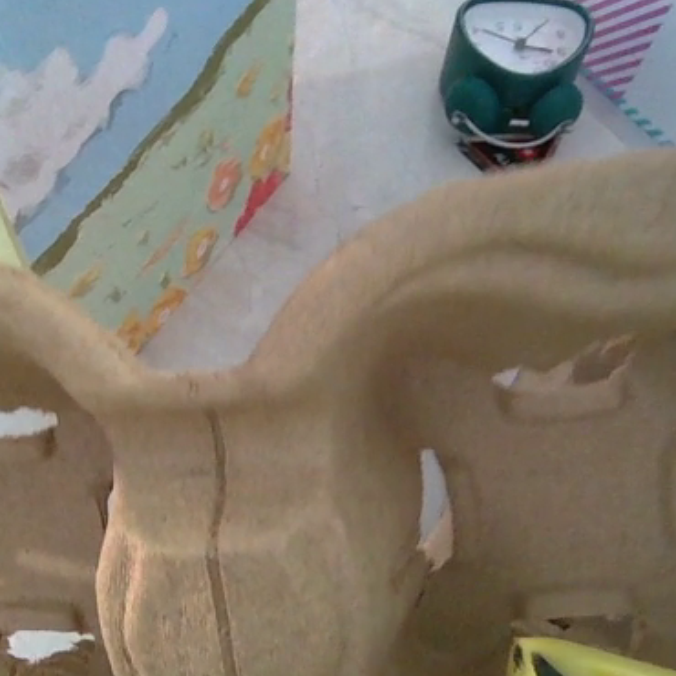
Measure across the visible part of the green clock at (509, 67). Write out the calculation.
True size ≈ 8.0 cm
Edge pixels: (447, 58), (575, 78)
Apparent size = √((575 - 447)² + (78 - 58)²) = 130 px
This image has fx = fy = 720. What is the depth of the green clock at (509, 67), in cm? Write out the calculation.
Distance from the camera = focal length · true size / apparent size = 720 · 8.0 / 130 = 44.3 cm
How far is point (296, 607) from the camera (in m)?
0.09
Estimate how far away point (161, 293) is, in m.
0.40
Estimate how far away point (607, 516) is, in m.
0.11
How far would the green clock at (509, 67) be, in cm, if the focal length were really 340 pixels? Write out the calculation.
Distance from the camera = focal length · true size / apparent size = 340 · 8.0 / 130 = 20.9 cm
